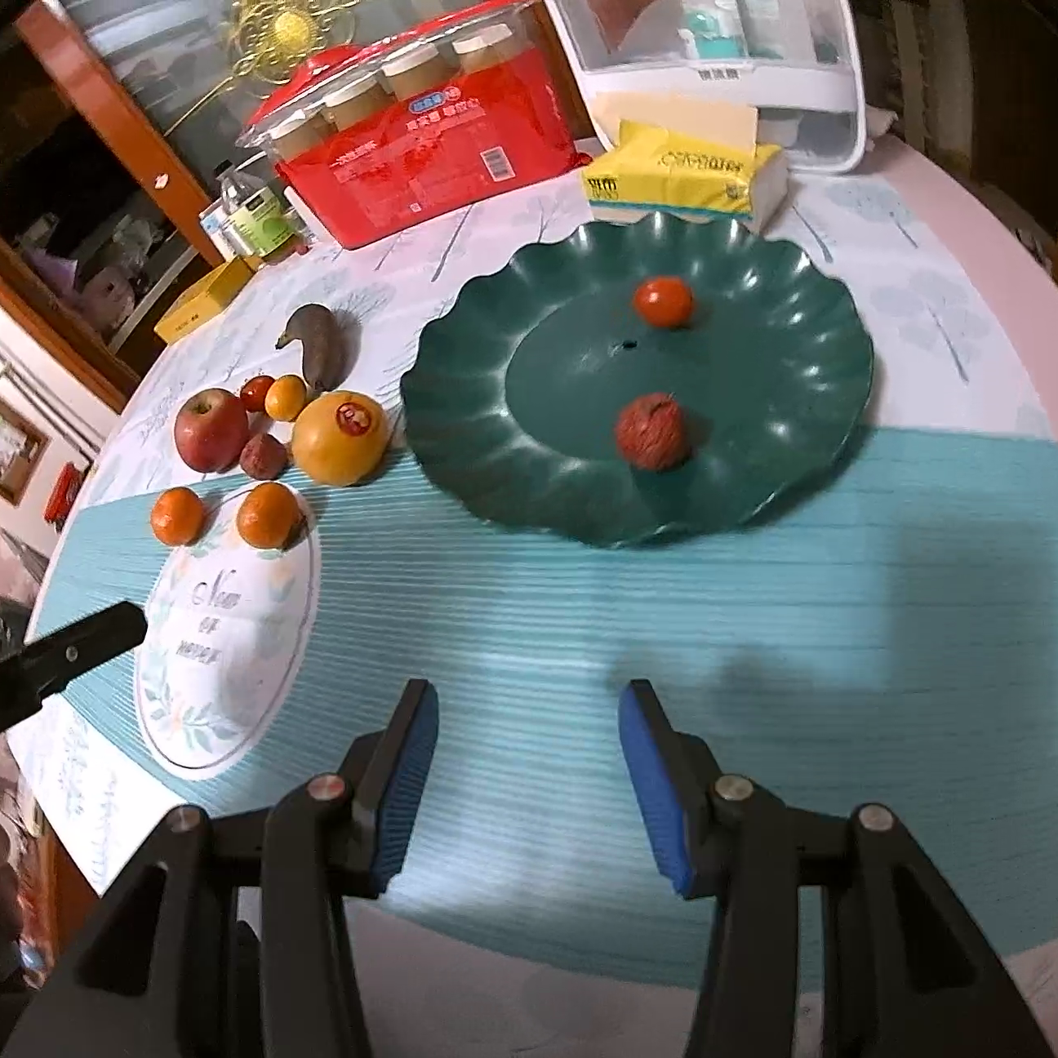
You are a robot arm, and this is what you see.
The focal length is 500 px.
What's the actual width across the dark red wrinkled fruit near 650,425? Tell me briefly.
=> About 2.7 cm.
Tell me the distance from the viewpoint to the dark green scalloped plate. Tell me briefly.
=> The depth is 25.3 cm.
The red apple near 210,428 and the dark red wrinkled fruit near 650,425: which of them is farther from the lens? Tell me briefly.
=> The red apple is more distant.
